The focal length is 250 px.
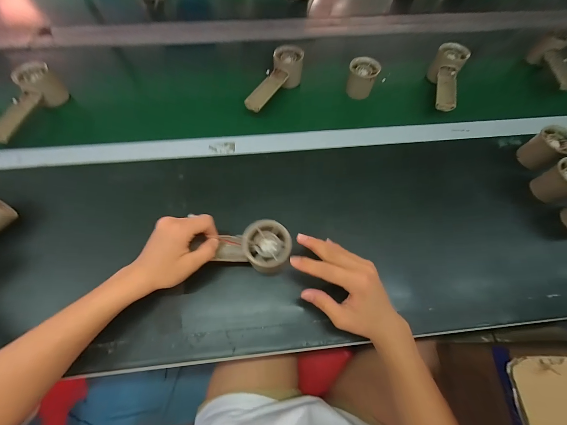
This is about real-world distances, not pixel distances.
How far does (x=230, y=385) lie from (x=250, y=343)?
0.692ft

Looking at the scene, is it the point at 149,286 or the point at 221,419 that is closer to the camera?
the point at 149,286

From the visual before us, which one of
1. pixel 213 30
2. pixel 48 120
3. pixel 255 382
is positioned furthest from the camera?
pixel 213 30

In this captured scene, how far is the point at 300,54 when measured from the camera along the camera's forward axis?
476mm

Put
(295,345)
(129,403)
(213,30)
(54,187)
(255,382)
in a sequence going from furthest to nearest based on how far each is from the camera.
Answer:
1. (129,403)
2. (213,30)
3. (255,382)
4. (54,187)
5. (295,345)

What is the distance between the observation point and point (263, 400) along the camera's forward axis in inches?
16.20

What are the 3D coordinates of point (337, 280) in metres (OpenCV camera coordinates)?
(0.058, 0.074, 0.269)

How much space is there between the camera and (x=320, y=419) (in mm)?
356

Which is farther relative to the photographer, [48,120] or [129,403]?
[129,403]

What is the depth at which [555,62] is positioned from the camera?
0.49m

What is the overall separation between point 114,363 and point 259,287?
18.8 cm

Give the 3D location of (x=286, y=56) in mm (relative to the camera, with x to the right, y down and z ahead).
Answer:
(7, -305, 483)

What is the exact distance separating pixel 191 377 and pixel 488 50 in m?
1.35

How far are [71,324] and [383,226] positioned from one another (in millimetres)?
423

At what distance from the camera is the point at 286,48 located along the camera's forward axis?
1.563 ft

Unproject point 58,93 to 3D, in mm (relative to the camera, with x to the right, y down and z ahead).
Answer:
(-429, -226, 472)

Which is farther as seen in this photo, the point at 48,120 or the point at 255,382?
the point at 48,120

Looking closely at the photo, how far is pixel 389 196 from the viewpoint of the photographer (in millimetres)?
408

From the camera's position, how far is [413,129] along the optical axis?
464 mm

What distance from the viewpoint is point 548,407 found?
0.831ft

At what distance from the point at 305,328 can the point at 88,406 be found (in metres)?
1.01

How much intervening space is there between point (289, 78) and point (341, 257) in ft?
1.24

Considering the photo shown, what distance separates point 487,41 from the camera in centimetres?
61.7
